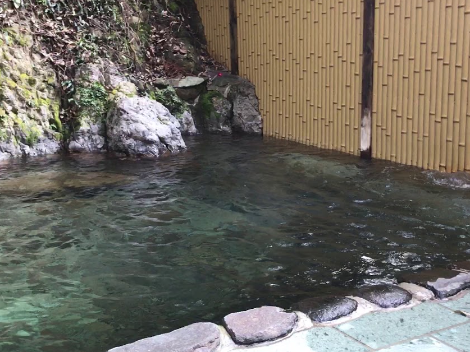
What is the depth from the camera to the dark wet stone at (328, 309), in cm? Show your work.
Opposite edges: (291, 309), (357, 304)
True span across the line of sight: about 35.8 cm
Span in pixels = sqrt((357 - 291)^2 + (309 - 304)^2) = 66 px
Focal length: about 560 px
Distance from the camera = focal length * true span / span in pixels = 560 * 35.8 / 66 = 303.8 cm
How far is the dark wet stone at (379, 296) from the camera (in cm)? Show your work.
Opposite edges: (354, 295), (412, 295)
True span across the line of sight: about 32.8 cm
Span in pixels = 412 - 354 = 58 px
Distance from the camera = focal length * true span / span in pixels = 560 * 32.8 / 58 = 316.7 cm
